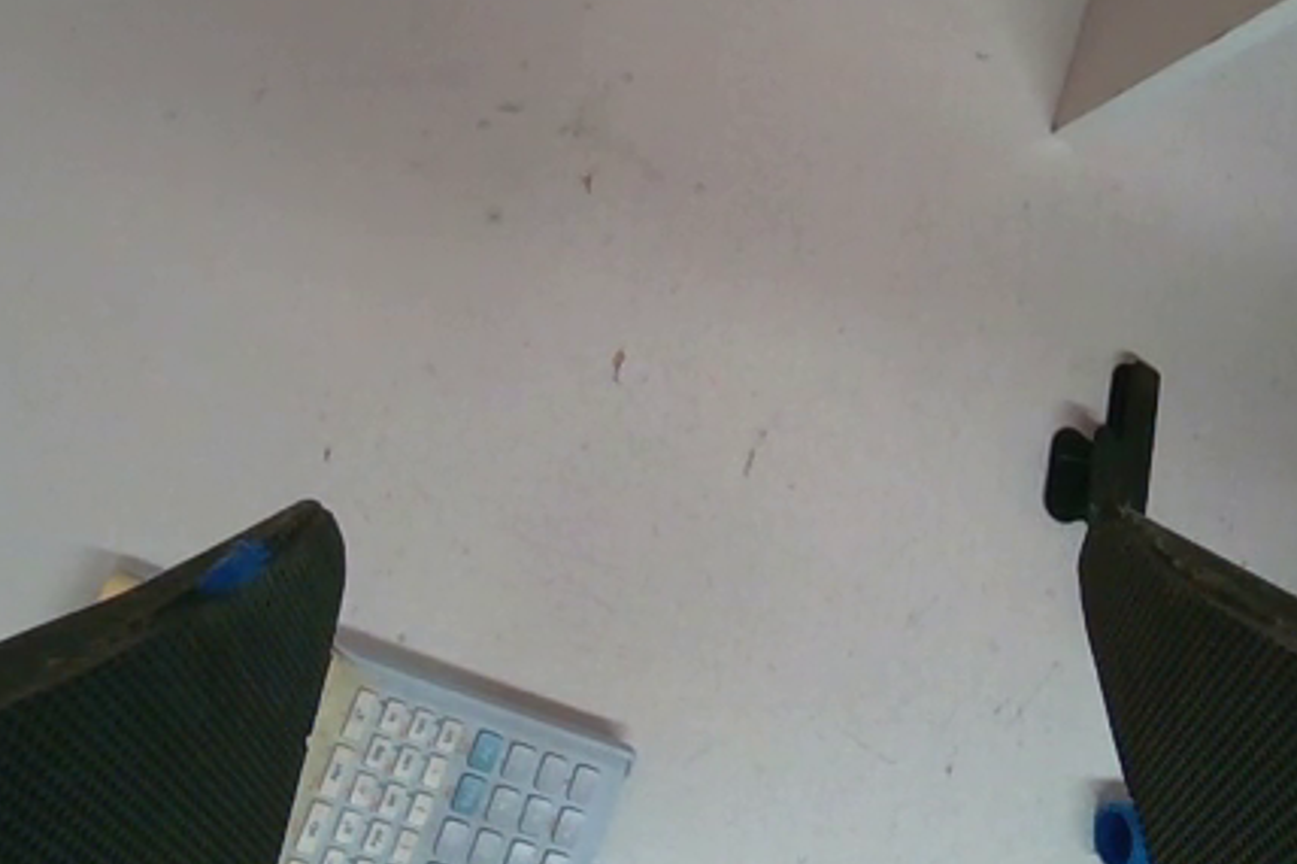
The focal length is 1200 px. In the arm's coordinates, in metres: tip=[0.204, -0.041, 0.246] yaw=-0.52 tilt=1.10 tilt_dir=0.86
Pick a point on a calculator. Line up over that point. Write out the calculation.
Calculator: pixel (450, 820)
Spot straight below the gripper: (442, 576)
Gap right in the image ≈ 0.004 m
Gap up in the image ≈ -0.071 m
Image right, in the arm's axes = (cos(yaw), sin(yaw)) = (cos(-0.52), sin(-0.52)) = (0.868, -0.497)
Image up, in the arm's axes = (-sin(yaw), cos(yaw)) = (0.497, 0.868)
Move = gap right * image right + gap up * image up = 0.004 * (0.868, -0.497) + (-0.071) * (0.497, 0.868) = (-0.032, -0.064) m
New position = tip + move = (0.204, -0.041) + (-0.032, -0.064) = (0.172, -0.105) m
Length of the move = sqrt((-0.032)^2 + (-0.064)^2) = 0.072 m
Already lined up (within 0.02 m)? 0.072 >= 0.02, so no
